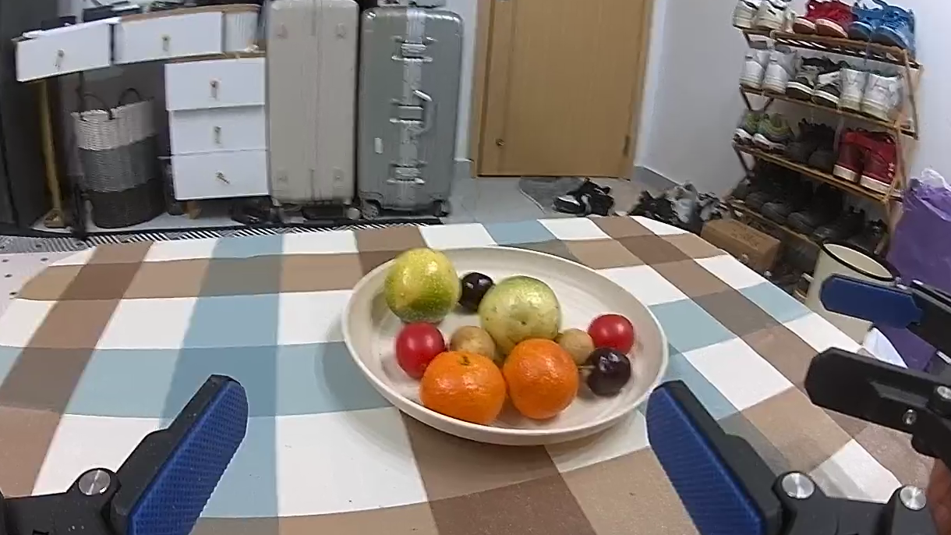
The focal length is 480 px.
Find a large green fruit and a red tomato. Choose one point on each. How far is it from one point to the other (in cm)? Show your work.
Large green fruit: pixel (519, 312), depth ≈ 29.9 cm
Red tomato: pixel (420, 349), depth ≈ 29.3 cm
Gap across the image ≈ 6.6 cm
Depth gap = 29.9 - 29.3 = 0.6 cm
Total distance = √(gap across the image² + depth gap²) = √(6.6² + 0.6²) = 6.6 cm
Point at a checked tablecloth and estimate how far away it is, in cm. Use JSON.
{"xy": [319, 525], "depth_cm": 19.7}
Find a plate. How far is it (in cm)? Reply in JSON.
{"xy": [646, 357], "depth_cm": 31.1}
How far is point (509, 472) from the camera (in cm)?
23.9
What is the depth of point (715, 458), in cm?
7.6
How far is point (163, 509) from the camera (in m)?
0.06
